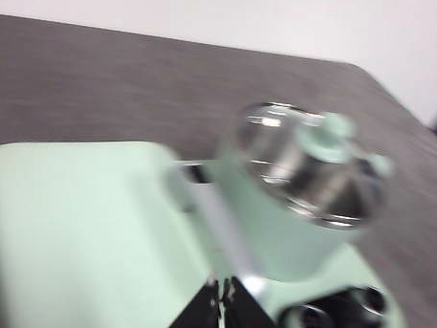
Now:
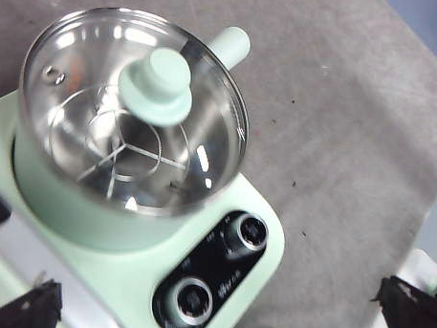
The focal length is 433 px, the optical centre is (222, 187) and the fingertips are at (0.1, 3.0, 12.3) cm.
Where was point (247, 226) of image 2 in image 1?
[371, 295]
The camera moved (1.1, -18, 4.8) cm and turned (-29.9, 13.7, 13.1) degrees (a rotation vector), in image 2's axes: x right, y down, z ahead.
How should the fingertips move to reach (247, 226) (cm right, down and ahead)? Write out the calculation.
Same point in image 1: (371, 295)
Lens distortion: small
With the camera's turn undone = (371, 295) rotated by (29.9, -13.7, -13.1) degrees = (257, 41)
Parallax in y = 41 − 226 = -185 px
Pixels from centre = 41 − 187 = -146 px
Depth = (focal length × move down − pixels from centre × move ahead) ÷ parallax = (433 × (-18) − (-146) × 4.8) ÷ (-185) = (-7794 − (-700.8)) ÷ (-185) = -7093.2 ÷ (-185) = 38.3 cm
Right of the camera = (x − centre x) × depth ÷ focal length = (247 − 222) × 38.3 ÷ 433 = 2.2 cm
Down from the camera = (y − centre y) × depth ÷ focal length = (226 − 187) × 38.3 ÷ 433 = 3.4 cm
Offset = (right, down, depth) − fingertips = (2.2, 3.4, 38.3) − (0.1, 3.0, 12.3) = (2.1, 0.4, 26.0) cm
Between the fingers? no
